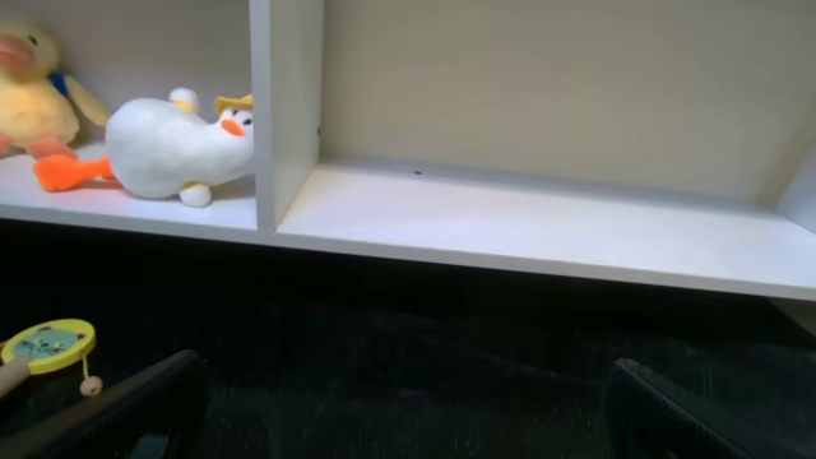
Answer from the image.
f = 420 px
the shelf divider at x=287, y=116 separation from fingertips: 0.251 m.
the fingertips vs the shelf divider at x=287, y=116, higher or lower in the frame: Lower.
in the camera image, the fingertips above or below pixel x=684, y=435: Above.
